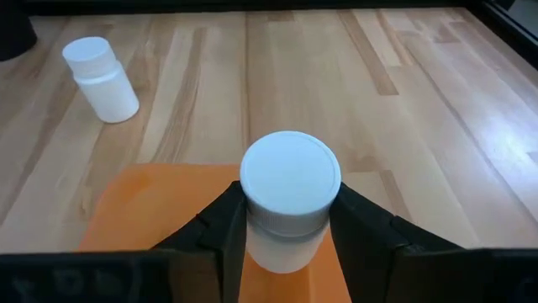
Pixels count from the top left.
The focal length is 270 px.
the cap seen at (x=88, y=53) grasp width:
3.5cm.
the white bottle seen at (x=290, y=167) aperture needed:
2.7cm.
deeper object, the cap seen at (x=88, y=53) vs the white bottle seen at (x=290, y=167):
The cap.
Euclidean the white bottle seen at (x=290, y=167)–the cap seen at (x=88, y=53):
21.6cm.
